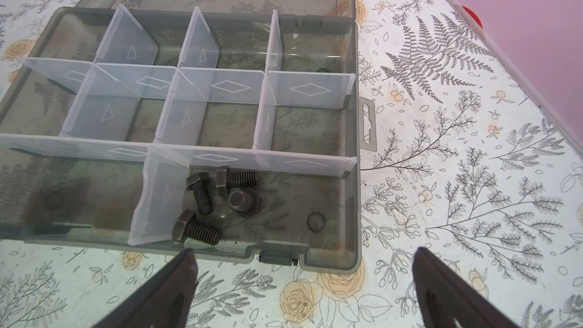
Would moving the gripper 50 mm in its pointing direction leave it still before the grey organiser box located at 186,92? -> Yes.
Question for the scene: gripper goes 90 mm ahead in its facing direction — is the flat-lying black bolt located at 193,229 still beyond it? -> No.
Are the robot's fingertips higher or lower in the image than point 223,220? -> The robot's fingertips are lower in the image.
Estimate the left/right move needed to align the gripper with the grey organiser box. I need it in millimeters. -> 106 mm to the left.
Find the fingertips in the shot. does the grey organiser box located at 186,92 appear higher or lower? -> In the shot, the grey organiser box located at 186,92 appears higher than the fingertips.
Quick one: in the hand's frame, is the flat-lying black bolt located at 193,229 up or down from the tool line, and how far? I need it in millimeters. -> Shift 53 mm down.
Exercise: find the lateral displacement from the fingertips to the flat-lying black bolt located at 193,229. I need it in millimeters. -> My estimate is 90 mm to the left.
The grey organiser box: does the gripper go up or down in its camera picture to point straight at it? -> Looks like up.
